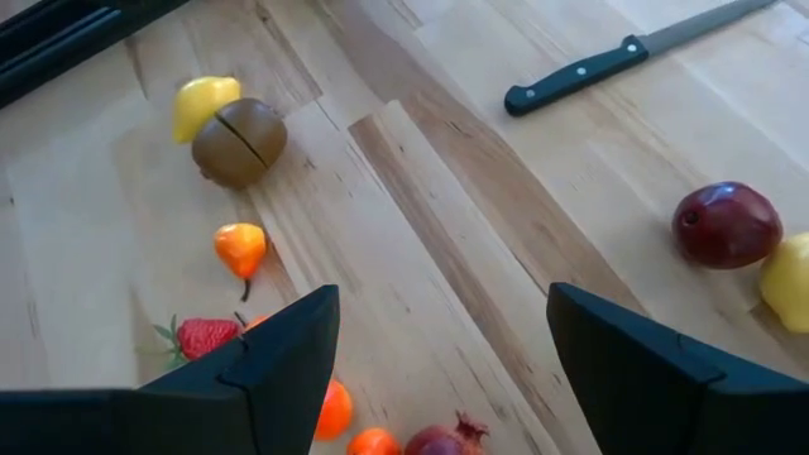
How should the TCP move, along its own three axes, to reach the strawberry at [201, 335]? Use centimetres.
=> Left: 13.9cm / down: 9.2cm / forward: 11.2cm
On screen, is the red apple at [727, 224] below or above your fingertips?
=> Above
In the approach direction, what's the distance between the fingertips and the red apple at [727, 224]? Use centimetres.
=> 10.4cm
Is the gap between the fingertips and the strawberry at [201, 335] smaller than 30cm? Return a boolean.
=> True
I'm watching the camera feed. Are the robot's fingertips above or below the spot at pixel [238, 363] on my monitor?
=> Above
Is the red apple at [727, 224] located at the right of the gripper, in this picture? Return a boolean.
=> True
